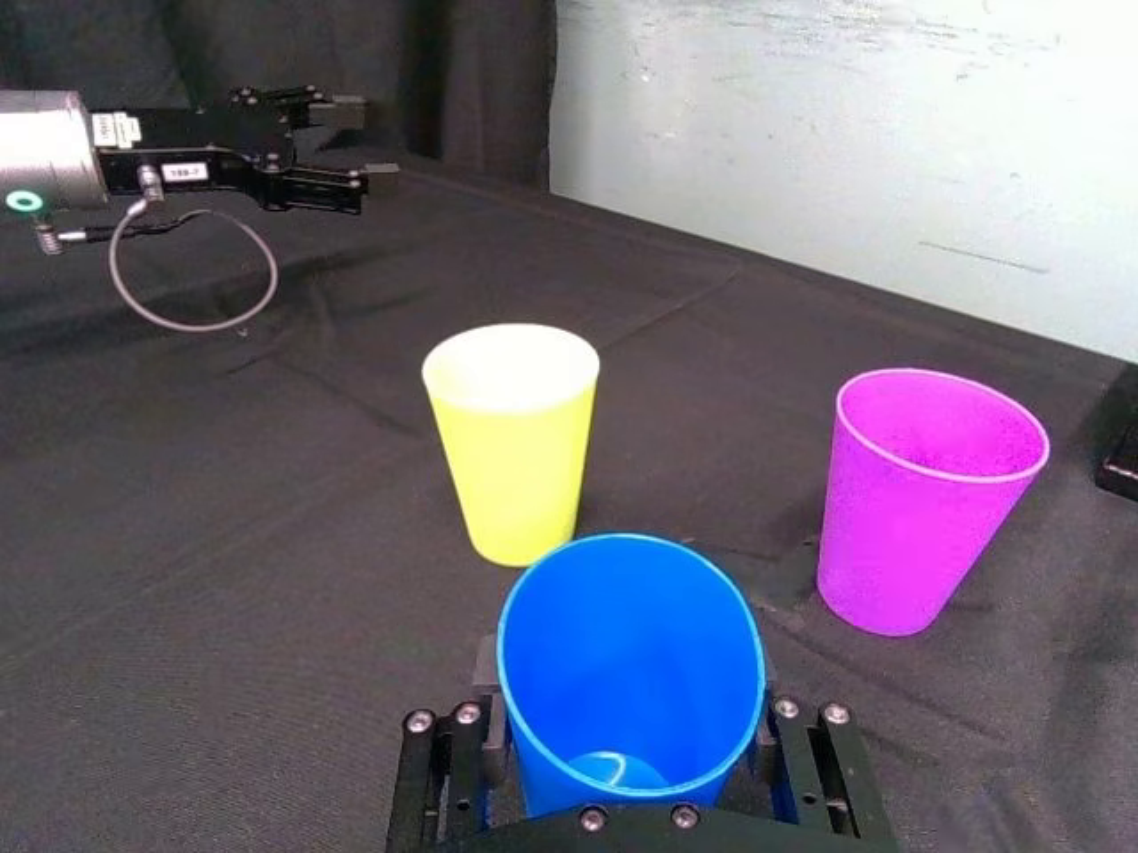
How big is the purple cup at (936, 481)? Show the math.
Actual size: about 9.2 cm
Endpoints: (920, 630), (948, 375)
Apparent size = sqrt((948 - 920)^2 + (630 - 375)^2) = 257 px
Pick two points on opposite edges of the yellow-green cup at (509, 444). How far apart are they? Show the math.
Actual size: about 5.4 cm
Endpoints: (449, 462), (589, 421)
Apparent size = sqrt((589 - 449)^2 + (462 - 421)^2) = 146 px
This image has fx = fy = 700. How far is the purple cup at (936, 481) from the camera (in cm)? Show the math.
Distance from the camera = focal length * actual size / apparent size = 700 * 9.2 / 257 = 25.1 cm
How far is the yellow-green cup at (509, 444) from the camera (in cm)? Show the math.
Distance from the camera = focal length * actual size / apparent size = 700 * 5.4 / 146 = 25.9 cm
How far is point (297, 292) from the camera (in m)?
0.51
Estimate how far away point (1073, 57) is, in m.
0.58
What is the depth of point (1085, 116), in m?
0.59
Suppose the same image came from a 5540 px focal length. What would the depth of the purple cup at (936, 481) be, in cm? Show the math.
Distance from the camera = focal length * actual size / apparent size = 5540 * 9.2 / 257 = 198.3 cm
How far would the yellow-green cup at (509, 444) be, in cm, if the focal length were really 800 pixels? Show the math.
Distance from the camera = focal length * actual size / apparent size = 800 * 5.4 / 146 = 29.6 cm
